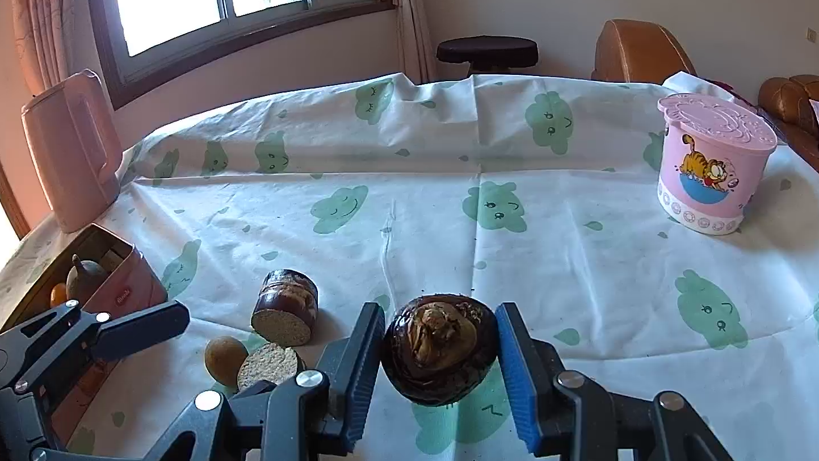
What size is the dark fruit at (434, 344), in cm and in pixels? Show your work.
Actual span ≈ 3.5 cm
Edges: (392, 320), (486, 374)
Span in the image = √((486 - 392)² + (374 - 320)²) = 108 px
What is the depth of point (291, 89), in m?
1.469
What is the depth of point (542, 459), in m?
0.114
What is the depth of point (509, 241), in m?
0.223
